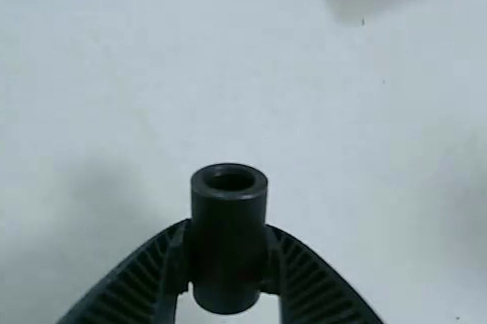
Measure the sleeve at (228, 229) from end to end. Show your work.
Real size ≈ 4.1 cm
Opposite edges: (228, 163), (228, 314)
Apparent size = 314 - 163 = 151 px
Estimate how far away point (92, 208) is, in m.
0.139
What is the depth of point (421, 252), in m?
0.191
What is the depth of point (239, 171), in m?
0.124
